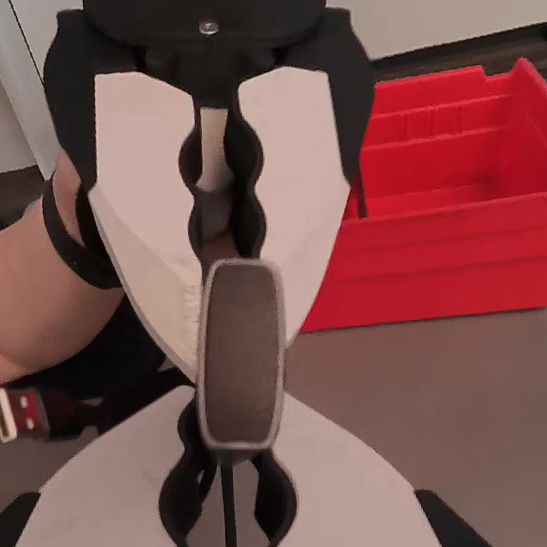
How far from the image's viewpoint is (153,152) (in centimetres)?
15.5

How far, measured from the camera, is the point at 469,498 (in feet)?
1.073

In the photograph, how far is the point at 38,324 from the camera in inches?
15.43

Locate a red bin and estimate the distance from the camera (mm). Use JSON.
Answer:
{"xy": [460, 258], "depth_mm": 418}

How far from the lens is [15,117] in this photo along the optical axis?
265.6 centimetres

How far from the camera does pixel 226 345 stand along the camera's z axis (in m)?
0.083

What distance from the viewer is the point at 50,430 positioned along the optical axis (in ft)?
1.321

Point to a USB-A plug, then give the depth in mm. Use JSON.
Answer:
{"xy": [18, 414], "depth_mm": 402}

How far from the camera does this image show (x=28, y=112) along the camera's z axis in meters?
2.521
